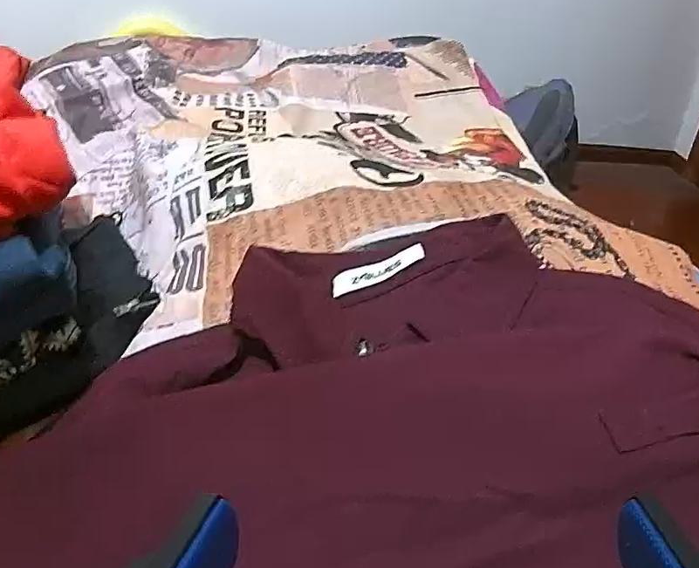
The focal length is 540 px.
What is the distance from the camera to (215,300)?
1.213ft

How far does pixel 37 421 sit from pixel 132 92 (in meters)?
0.480

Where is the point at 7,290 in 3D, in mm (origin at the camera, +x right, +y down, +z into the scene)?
(-193, -3, 257)

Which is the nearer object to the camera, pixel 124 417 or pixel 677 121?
pixel 124 417

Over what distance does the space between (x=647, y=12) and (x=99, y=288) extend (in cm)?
208.0

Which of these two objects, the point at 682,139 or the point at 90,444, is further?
the point at 682,139

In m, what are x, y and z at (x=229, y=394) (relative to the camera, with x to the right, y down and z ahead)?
(-0.066, 0.058, 0.281)

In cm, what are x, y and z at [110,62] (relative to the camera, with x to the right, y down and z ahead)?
(-34.5, -32.0, 66.4)

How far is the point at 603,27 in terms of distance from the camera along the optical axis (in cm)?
164.5

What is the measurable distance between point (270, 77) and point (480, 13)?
1105mm

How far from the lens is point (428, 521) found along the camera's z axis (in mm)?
207

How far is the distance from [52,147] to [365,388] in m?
0.233

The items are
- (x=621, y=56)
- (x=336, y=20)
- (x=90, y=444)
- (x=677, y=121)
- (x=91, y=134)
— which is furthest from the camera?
(x=677, y=121)

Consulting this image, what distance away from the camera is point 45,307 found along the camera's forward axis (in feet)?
0.957

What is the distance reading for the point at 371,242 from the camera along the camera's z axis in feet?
1.280

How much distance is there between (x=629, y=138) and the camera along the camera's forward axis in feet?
6.579

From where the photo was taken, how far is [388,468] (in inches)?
9.15

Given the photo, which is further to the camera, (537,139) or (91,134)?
(537,139)

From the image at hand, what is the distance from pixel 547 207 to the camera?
412 mm

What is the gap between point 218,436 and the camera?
259 mm

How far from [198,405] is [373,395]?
0.315 ft

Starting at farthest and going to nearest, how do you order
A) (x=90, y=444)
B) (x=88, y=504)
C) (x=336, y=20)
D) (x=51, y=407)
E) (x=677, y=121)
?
1. (x=677, y=121)
2. (x=336, y=20)
3. (x=51, y=407)
4. (x=90, y=444)
5. (x=88, y=504)

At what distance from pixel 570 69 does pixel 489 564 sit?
1941 mm
